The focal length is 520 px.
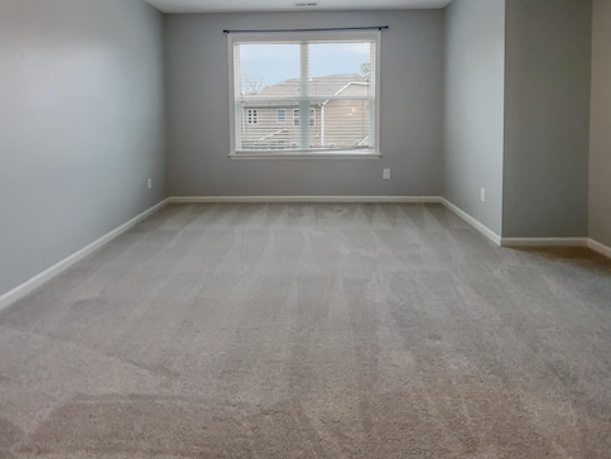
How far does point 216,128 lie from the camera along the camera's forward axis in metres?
6.38

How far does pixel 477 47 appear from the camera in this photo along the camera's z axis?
483 centimetres

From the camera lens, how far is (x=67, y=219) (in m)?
3.81

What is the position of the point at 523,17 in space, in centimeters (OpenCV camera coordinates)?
(173, -168, 407)

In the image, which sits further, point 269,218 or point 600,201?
point 269,218

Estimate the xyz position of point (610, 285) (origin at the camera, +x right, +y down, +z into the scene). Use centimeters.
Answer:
(192, 35, 331)

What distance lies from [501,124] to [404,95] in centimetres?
219

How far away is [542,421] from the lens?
1.83 metres

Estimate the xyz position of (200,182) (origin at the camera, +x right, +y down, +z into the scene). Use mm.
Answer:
(-1325, -590, 6490)

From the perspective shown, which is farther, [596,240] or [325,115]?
[325,115]

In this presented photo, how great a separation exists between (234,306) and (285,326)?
1.40ft

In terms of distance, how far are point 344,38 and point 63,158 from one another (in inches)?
148

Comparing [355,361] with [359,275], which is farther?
[359,275]

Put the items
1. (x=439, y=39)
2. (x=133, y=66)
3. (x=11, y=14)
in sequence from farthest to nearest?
(x=439, y=39) → (x=133, y=66) → (x=11, y=14)

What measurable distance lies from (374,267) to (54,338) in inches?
82.5

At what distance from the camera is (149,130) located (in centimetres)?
572

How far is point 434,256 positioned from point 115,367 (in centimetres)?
255

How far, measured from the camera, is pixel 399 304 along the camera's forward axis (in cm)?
300

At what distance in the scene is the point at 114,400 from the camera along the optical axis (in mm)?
1983

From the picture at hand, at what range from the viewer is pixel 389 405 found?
194 centimetres

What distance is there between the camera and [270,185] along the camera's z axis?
650 cm

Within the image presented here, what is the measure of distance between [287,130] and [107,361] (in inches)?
182

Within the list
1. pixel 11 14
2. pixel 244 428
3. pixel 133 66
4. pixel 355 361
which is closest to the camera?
pixel 244 428
